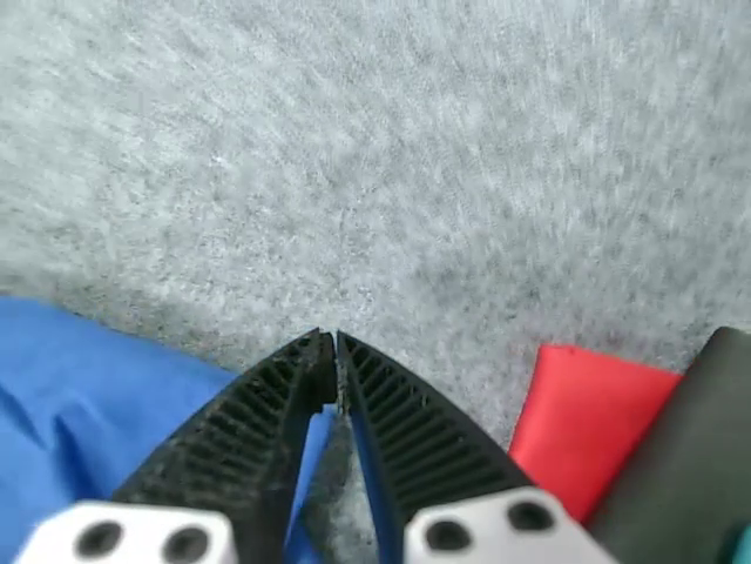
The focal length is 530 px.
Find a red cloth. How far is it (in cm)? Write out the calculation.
Position in the image: (593, 405)
Opposite edges: (531, 383), (633, 450)
Size in pixels = sqrt((633 - 531)^2 + (450 - 383)^2) = 122 px
Actual size: about 3.3 cm
Depth = focal length * actual size / size in pixels = 530 * 3.3 / 122 = 14.3 cm
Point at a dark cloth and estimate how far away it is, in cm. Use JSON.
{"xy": [692, 471], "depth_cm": 13.3}
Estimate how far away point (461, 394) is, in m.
0.163
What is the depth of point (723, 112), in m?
0.153
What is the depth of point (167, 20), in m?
0.153
